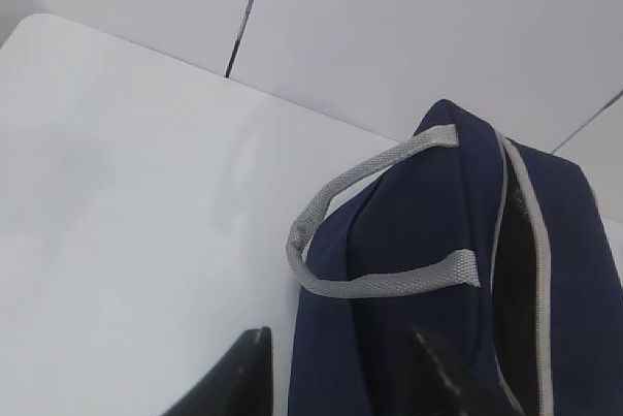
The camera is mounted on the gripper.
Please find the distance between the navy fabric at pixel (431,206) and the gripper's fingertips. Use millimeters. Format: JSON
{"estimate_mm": 188}
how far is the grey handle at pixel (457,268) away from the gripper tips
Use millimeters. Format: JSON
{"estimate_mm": 148}
